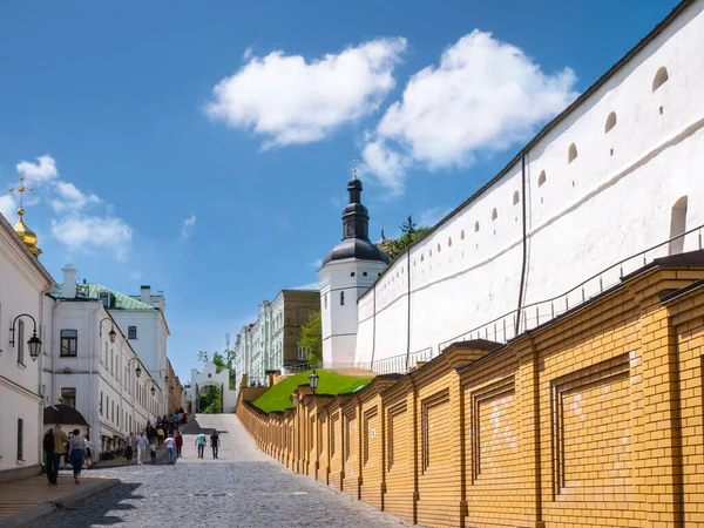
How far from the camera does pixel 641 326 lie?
6977 mm

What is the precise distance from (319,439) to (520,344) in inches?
628

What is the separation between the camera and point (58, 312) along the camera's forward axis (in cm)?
3922

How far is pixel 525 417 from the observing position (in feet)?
32.2

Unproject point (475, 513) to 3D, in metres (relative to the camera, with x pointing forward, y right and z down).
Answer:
(11.57, 1.39, 2.79)

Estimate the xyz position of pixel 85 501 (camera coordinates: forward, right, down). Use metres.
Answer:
(18.05, -4.66, 4.15)

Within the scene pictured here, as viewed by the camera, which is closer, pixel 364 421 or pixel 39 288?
pixel 364 421

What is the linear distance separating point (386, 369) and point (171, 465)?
30624 mm

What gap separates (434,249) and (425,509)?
38040 millimetres

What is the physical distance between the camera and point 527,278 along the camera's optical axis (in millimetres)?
36312

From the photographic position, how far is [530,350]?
9609 mm

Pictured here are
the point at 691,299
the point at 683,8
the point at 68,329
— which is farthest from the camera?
the point at 68,329

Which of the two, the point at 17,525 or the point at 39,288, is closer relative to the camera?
the point at 17,525

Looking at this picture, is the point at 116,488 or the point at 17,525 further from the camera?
the point at 116,488

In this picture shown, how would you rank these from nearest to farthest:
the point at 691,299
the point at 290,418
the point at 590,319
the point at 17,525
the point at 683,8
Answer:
the point at 691,299
the point at 590,319
the point at 17,525
the point at 683,8
the point at 290,418

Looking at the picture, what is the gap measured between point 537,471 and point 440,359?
11.8 feet

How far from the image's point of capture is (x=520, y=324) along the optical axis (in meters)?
36.4

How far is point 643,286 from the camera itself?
691 centimetres

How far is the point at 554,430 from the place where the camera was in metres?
9.12

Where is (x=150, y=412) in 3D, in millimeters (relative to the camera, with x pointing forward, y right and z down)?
(67750, -13186, 9726)

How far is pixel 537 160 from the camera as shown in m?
35.0

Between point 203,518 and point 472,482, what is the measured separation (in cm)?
474

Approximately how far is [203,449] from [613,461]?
3655cm
